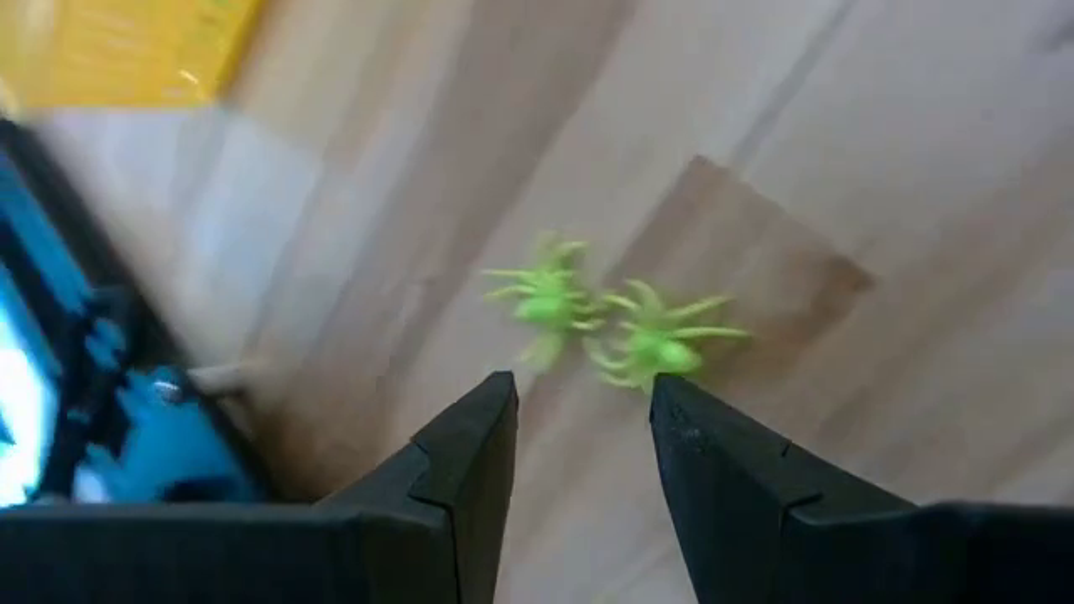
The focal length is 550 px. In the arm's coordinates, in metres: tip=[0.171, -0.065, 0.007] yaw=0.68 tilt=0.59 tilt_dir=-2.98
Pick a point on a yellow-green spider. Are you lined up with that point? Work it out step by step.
Yellow-green spider: pixel (658, 353)
Where the gripper would land: (631, 381)
Error right in the picture ≈ 0.007 m
Error up in the picture ≈ 0.007 m
Picture right, in the arm's axes = (cos(yaw), sin(yaw)) = (cos(0.68), sin(0.68)) = (0.778, 0.629)
Picture up, in the arm's axes = (-sin(yaw), cos(yaw)) = (-0.629, 0.778)
Move = error right · picture right + error up · picture up = 0.007 · (0.778, 0.629) + 0.007 · (-0.629, 0.778) = (0.001, 0.010) m
Target = tip + move = (0.171, -0.065) + (0.001, 0.010) = (0.172, -0.055) m
Length of the move = √(0.001² + 0.010²) = 0.010 m
Lined up (within 0.02 m)? 0.010 < 0.02, so yes
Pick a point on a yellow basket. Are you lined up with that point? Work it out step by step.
Yellow basket: pixel (118, 52)
Where the gripper would land: (631, 381)
Error right in the picture ≈ -0.151 m
Error up in the picture ≈ 0.093 m
Picture right, in the arm's axes = (cos(yaw), sin(yaw)) = (cos(0.68), sin(0.68)) = (0.778, 0.629)
Picture up, in the arm's axes = (-sin(yaw), cos(yaw)) = (-0.629, 0.778)
Move = error right · picture right + error up · picture up = -0.151 · (0.778, 0.629) + 0.093 · (-0.629, 0.778) = (-0.176, -0.023) m
Target = tip + move = (0.171, -0.065) + (-0.176, -0.023) = (-0.005, -0.088) m
Length of the move = √((-0.176)² + (-0.023)²) = 0.177 m
Lined up (within 0.02 m)? 0.177 ≥ 0.02, so no
